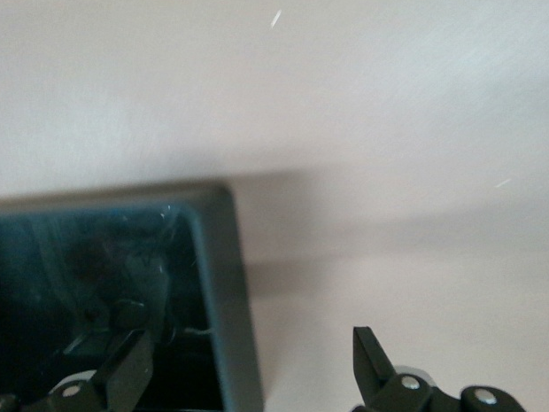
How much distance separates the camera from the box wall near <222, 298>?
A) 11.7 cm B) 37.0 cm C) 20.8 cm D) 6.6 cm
C)
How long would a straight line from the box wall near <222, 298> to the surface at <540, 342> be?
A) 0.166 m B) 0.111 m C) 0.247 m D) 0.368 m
C)
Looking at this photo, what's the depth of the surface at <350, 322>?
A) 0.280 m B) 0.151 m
A)
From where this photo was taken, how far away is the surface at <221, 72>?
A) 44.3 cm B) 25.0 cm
B)
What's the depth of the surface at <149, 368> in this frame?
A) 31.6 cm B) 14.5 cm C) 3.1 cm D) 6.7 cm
B)
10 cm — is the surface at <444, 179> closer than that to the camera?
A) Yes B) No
B)
